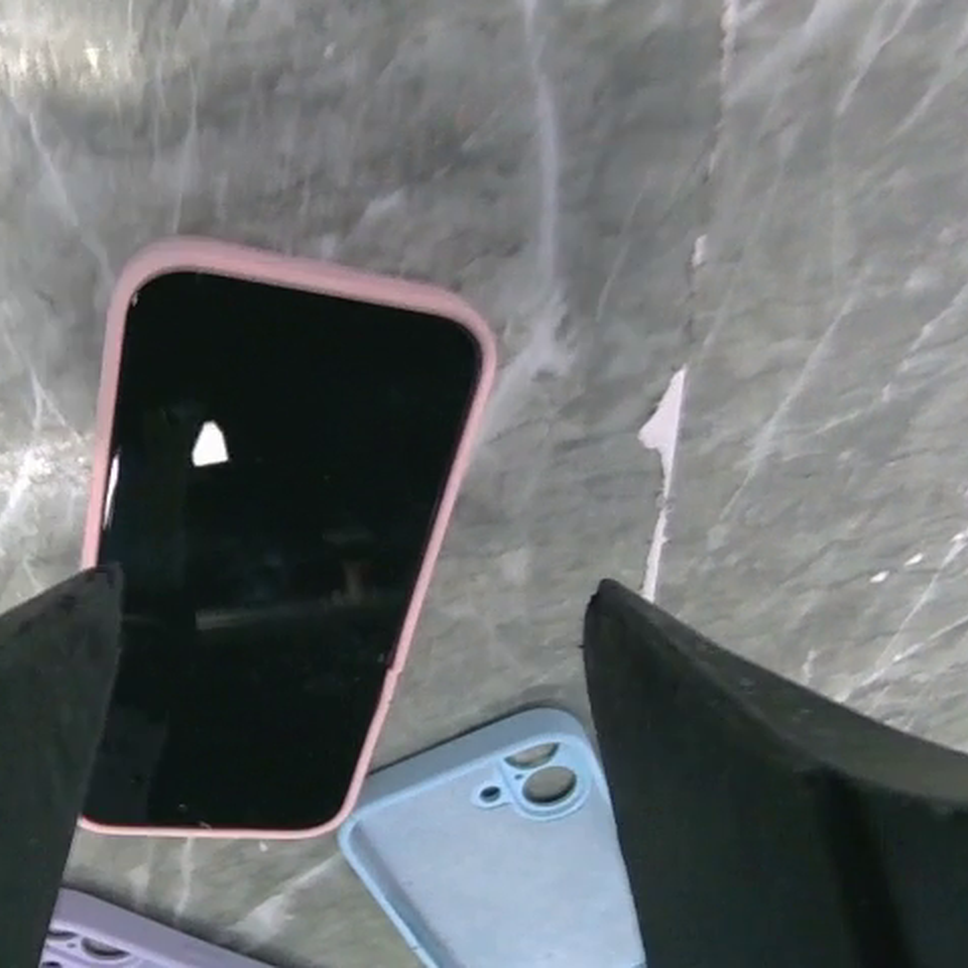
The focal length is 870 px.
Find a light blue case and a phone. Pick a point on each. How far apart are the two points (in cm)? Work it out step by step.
Light blue case: at (480, 856), depth ~ 26.6 cm
Phone: at (297, 372), depth ~ 17.0 cm
Gap across the image ~ 14.3 cm
Depth gap = 26.6 - 17.0 = 9.6 cm
Straight-line distance = sqrt(gap across the image**2 + depth gap**2) = sqrt(14.3**2 + 9.6**2) = 17.2 cm
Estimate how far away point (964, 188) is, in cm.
18.7
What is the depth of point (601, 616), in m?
0.137
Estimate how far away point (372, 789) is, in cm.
24.2
